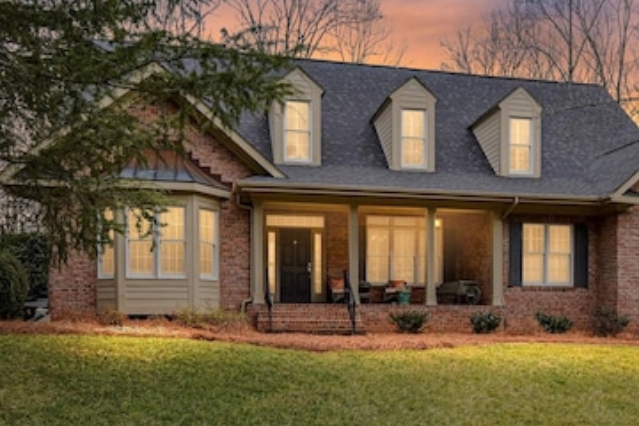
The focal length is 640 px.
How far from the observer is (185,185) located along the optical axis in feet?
43.8

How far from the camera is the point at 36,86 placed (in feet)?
23.2

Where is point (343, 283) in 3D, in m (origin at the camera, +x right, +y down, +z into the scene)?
(0.63, 1.74, 15.95)

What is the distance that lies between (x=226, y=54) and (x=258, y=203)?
7.94 metres

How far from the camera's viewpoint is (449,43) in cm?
2869

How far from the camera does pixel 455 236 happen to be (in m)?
18.0

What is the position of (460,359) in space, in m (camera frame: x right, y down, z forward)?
(2.27, 2.34, 10.12)

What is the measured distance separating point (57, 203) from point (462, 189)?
924 cm

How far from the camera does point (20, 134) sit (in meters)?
8.71

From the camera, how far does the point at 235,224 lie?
48.3 ft

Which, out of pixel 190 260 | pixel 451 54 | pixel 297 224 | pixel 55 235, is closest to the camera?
pixel 55 235

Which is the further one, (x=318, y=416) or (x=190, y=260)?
(x=190, y=260)

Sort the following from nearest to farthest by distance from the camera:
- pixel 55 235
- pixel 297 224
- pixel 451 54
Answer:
pixel 55 235
pixel 297 224
pixel 451 54

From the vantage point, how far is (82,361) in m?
9.02

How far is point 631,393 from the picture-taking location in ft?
27.5

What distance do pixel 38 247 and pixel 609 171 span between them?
49.3 feet

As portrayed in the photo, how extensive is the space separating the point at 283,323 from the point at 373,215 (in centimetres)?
478

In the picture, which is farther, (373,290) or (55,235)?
(373,290)

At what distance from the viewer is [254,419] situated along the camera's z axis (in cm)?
722

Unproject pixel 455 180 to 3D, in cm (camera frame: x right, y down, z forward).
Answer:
(337, -81, 1561)

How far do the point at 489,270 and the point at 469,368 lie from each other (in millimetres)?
6660

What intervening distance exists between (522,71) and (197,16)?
23163mm
